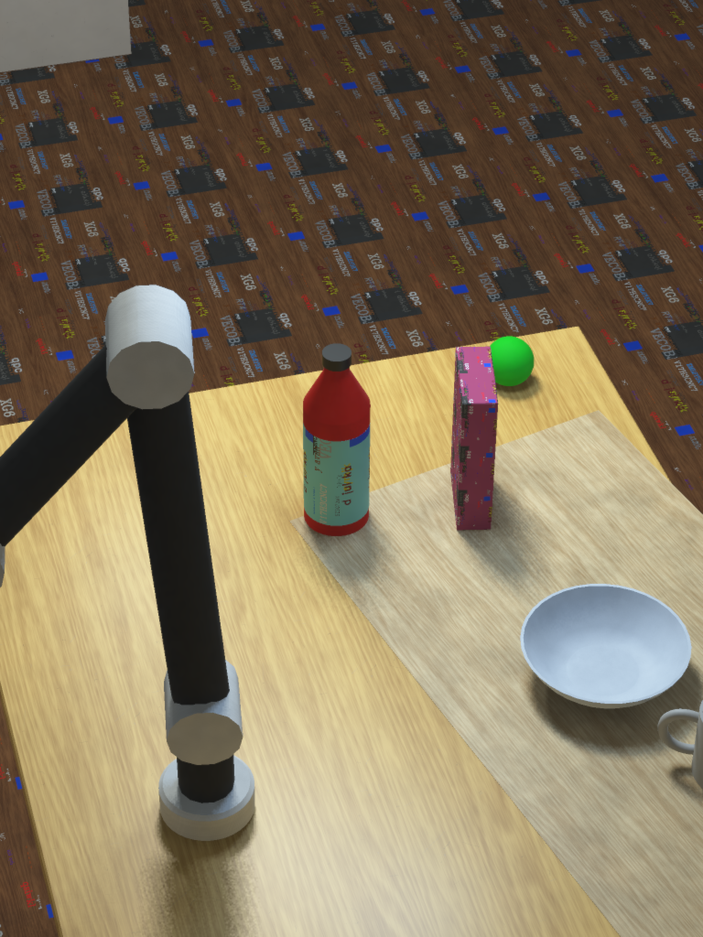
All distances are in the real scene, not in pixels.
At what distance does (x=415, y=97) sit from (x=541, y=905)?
2640 mm

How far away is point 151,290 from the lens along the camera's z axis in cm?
191.3

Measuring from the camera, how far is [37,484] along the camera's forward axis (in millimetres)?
1919

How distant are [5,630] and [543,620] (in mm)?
544

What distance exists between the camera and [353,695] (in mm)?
2381

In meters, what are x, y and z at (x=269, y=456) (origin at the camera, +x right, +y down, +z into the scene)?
(-0.090, -0.014, 2.659)

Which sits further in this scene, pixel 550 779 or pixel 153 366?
pixel 550 779

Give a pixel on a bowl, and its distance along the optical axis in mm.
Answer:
(605, 645), 2430 mm

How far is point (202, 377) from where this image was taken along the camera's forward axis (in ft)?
12.88

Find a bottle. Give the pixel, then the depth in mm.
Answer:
(336, 447), 2479 mm

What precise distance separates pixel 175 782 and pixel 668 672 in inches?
19.84

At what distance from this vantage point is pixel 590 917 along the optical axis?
2172 millimetres

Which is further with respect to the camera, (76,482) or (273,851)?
(76,482)

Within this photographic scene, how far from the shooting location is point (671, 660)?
2391 mm

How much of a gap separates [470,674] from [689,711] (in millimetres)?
241

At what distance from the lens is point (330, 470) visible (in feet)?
8.20

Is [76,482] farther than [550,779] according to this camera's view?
Yes

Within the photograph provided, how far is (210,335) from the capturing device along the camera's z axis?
157.93 inches

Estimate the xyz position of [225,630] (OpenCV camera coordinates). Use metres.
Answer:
(-0.128, 0.164, 2.450)
